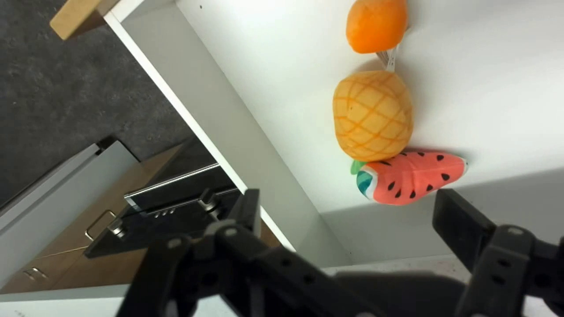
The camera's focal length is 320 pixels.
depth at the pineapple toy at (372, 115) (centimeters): 29.2
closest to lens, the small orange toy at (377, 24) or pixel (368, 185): small orange toy at (377, 24)
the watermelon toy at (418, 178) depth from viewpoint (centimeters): 34.8
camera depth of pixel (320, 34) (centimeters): 34.1
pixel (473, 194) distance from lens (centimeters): 40.3
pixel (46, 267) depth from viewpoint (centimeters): 103.1
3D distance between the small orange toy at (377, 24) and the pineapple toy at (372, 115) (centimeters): 7.6
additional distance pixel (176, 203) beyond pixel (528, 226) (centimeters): 43.2
